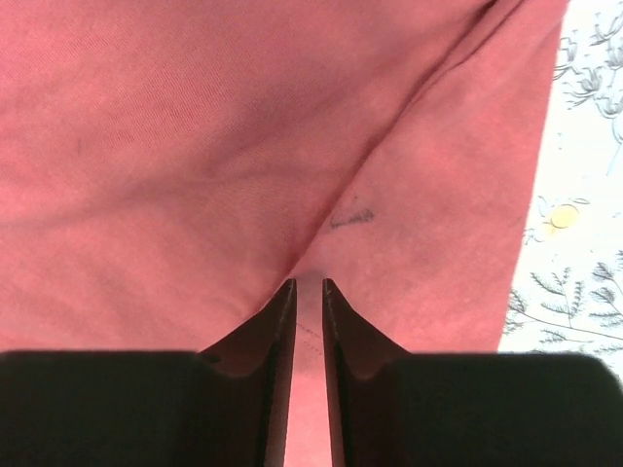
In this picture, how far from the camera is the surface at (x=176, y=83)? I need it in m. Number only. 0.118
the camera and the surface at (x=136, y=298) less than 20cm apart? Yes
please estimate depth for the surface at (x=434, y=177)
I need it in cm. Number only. 14.4
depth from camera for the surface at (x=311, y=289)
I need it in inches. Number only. 6.3
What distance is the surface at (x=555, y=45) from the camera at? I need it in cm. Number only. 12.1
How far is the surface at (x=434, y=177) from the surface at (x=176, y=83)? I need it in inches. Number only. 3.8
